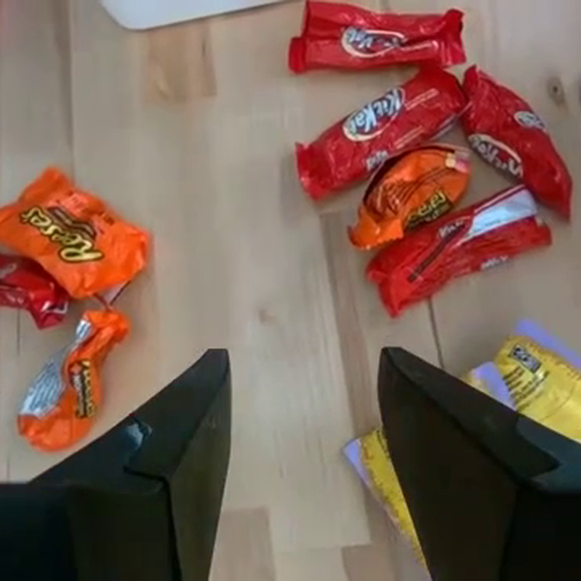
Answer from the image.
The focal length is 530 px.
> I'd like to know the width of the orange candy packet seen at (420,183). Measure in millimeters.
33 millimetres.
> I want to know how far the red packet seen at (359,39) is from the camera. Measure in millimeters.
269 millimetres.
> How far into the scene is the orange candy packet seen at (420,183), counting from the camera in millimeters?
244 millimetres.
